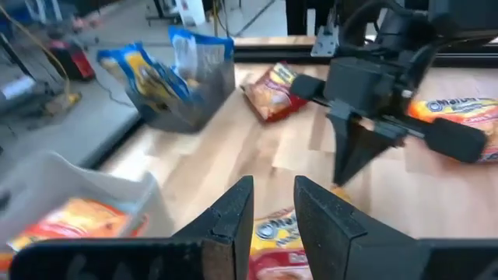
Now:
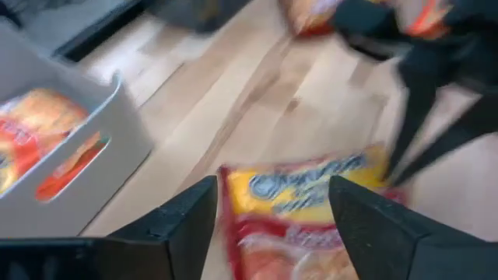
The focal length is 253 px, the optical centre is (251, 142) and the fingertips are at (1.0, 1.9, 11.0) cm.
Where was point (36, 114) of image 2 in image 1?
[79, 216]
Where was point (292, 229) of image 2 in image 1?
[293, 253]
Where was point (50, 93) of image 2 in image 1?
[83, 199]
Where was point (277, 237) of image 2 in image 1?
[284, 263]
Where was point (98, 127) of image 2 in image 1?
[143, 213]
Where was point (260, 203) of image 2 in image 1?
[267, 242]
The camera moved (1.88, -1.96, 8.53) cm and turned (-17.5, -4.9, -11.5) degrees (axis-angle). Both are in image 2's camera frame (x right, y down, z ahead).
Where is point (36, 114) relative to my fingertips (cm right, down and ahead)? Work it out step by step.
Same point in image 1: (79, 216)
Lens distortion: small
With the camera's turn undone = (79, 216) rotated by (17.5, 4.9, 11.5) degrees = (109, 105)
Parallax in x = 109 − 36 = 73 px
Pixels from centre = 109 − 251 = -142 px
Depth = (focal length × move right − pixels from centre × move ahead) / parallax = (253 × 1.88 − (-142) × 8.53) / 73 = (475.64 − (-1211.26)) / 73 = 1686.9 / 73 = 23.1 cm
Right of the camera ≈ -19.8 cm
Down from the camera ≈ -2.6 cm
From the fingertips = (right, down, depth) − fingertips = (-19.8, -2.6, 23.1) − (1.0, 1.9, 11.0) = (-20.8, -4.5, 12.1) cm
Between the fingers? no
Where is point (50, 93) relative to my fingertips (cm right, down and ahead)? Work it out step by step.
Same point in image 1: (83, 199)
Lens distortion: small
With the camera's turn undone = (83, 199) rotated by (17.5, 4.9, 11.5) degrees = (113, 90)
Parallax in x = 113 − 50 = 63 px
Pixels from centre = 113 − 251 = -138 px
Depth = (focal length × move right − pixels from centre × move ahead) / parallax = (253 × 1.88 − (-138) × 8.53) / 63 = (475.64 − (-1177.14)) / 63 = 1652.78 / 63 = 26.2 cm
Right of the camera ≈ -21.0 cm
Down from the camera ≈ -5.1 cm
From the fingertips = (right, down, depth) − fingertips = (-21.0, -5.1, 26.2) − (1.0, 1.9, 11.0) = (-22.0, -7.0, 15.2) cm
Between the fingers? no
